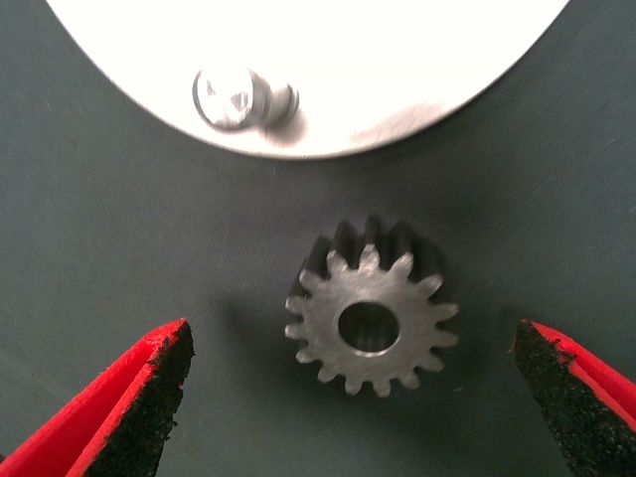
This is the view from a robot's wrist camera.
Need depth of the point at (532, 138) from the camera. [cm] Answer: 9.3 cm
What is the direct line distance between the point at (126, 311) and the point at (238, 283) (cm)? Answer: 4.3 cm
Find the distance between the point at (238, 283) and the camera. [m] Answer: 0.119 m
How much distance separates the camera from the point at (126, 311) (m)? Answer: 0.130 m
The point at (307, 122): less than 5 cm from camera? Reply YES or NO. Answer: NO
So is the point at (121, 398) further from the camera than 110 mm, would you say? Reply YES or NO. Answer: NO
